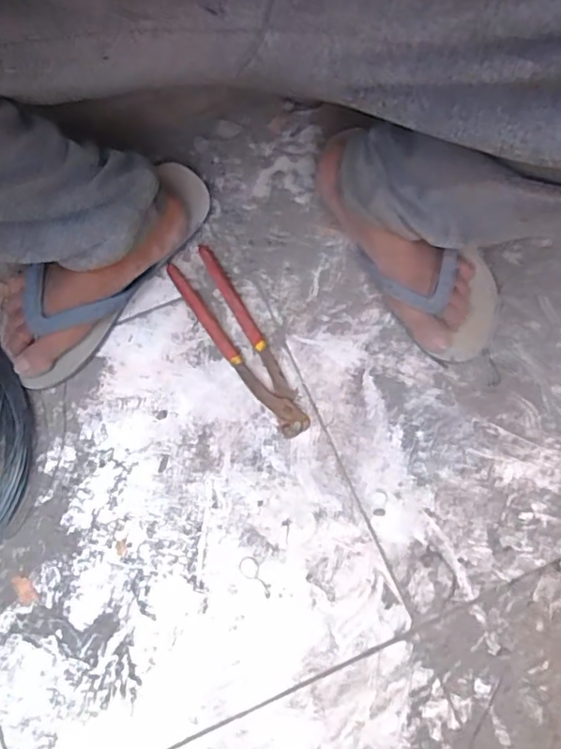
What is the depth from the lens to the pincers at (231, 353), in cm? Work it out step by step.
Edge pixels: (198, 246), (309, 427)
Actual size across the view ~ 22.2 cm
Size in pixels = sqrt((309 - 198)**2 + (427 - 246)**2) = 212 px
Focal length ~ 610 px
Depth = focal length * actual size / size in pixels = 610 * 22.2 / 212 = 63.9 cm
